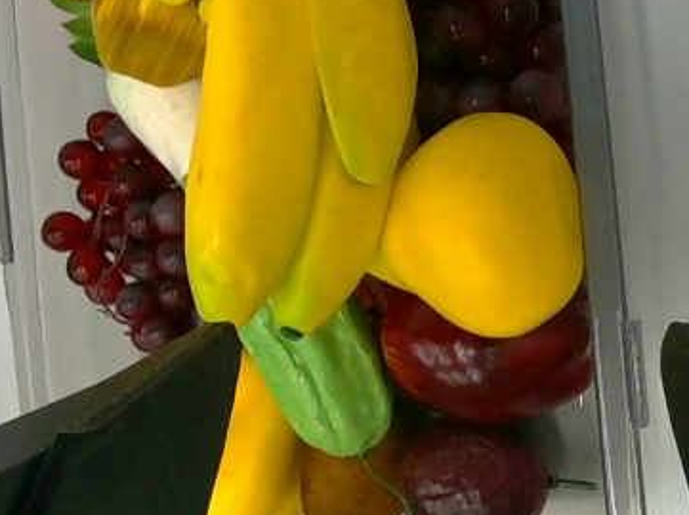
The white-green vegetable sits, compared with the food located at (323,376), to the left in the photo.
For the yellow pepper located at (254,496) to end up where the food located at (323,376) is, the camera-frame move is 4.0 centimetres right, 6.3 centimetres up and 4.8 centimetres back.
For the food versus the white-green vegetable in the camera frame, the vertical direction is down.
